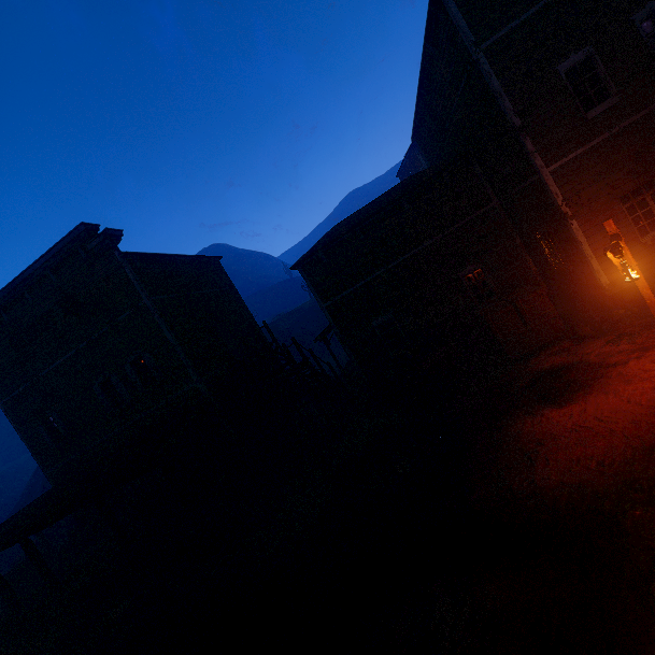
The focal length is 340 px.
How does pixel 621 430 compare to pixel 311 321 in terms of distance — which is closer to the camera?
pixel 621 430

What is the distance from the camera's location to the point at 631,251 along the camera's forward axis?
9.94 meters

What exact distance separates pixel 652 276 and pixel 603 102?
203 inches

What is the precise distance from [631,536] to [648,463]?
1.51 meters

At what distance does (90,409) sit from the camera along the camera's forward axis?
1583cm

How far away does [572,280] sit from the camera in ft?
39.2

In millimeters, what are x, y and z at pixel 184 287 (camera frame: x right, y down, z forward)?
(-7082, -1987, 17058)

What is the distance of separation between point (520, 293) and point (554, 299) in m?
3.66

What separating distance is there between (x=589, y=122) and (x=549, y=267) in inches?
203

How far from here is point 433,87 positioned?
553 inches

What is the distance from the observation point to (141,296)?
14.3 m

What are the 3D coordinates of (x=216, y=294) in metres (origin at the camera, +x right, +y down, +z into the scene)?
(-6.29, -1.91, 19.54)

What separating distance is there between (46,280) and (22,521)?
9730 millimetres

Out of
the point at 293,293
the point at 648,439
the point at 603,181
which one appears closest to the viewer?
the point at 648,439

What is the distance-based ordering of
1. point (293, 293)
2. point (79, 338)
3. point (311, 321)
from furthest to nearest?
point (293, 293), point (311, 321), point (79, 338)

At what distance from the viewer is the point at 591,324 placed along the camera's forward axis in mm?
10563

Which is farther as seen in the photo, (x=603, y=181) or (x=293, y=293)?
(x=293, y=293)

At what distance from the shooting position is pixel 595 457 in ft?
20.8

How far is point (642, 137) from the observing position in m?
9.40

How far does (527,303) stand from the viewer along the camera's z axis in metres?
11.5

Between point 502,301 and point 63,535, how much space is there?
28769 mm

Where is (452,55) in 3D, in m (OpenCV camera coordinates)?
(4.08, -8.92, 11.11)

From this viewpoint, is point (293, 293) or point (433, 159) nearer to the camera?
point (433, 159)
